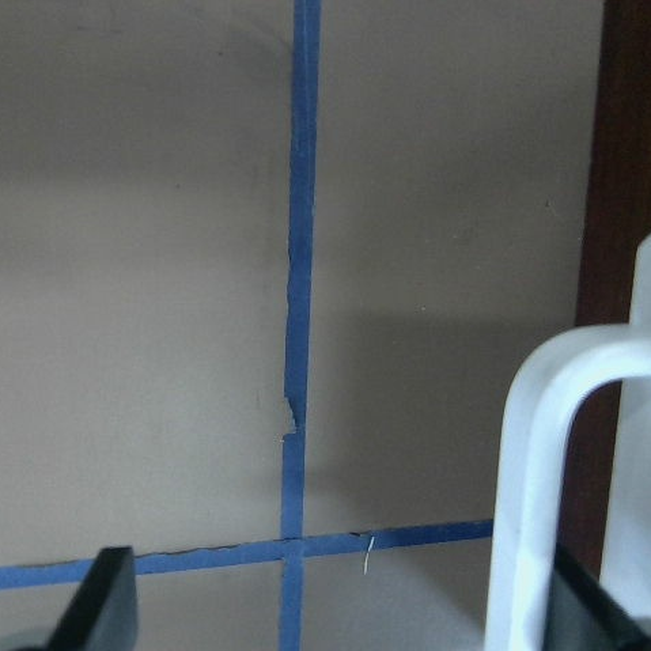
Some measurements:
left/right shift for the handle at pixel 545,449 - right 5.1 centimeters
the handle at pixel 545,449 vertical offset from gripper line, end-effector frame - up 3.1 centimeters
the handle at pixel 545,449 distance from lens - 14.7 centimeters
